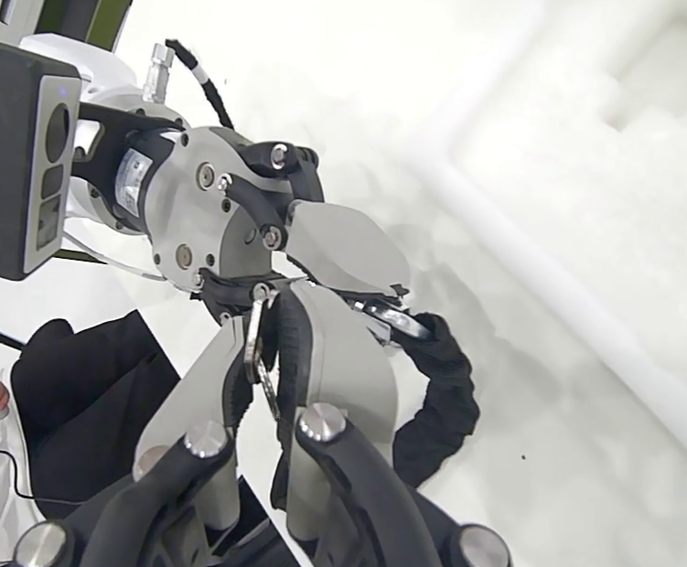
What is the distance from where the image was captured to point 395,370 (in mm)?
294

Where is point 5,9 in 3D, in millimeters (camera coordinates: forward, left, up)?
(1281, 1093, 905)

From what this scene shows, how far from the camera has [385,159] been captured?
30.6cm

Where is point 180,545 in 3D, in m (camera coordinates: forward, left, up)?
(0.070, 0.029, -0.046)

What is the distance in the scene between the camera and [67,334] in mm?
813

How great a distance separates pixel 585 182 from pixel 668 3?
81 millimetres

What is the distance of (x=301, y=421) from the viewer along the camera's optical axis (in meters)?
0.09

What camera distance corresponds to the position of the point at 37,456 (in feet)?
2.19

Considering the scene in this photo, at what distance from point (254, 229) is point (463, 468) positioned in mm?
191

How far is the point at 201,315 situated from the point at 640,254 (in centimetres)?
33.9

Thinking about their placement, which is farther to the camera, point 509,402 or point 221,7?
point 221,7

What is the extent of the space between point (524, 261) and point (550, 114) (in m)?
0.07

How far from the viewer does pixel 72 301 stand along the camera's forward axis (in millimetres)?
1720

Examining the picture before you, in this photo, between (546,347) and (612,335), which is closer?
(612,335)

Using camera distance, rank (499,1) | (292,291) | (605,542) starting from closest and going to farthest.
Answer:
(292,291), (605,542), (499,1)

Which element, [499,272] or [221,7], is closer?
[499,272]

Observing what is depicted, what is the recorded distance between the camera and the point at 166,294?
439 millimetres

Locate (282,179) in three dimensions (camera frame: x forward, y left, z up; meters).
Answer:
(0.183, 0.027, 0.043)

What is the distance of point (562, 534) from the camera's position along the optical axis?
0.771 feet

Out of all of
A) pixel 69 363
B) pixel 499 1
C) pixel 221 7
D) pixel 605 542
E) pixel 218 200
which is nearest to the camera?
pixel 218 200

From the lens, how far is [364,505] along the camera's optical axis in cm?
7.0

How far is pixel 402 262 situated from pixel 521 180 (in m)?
0.09

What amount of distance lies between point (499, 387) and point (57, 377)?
29.78 inches
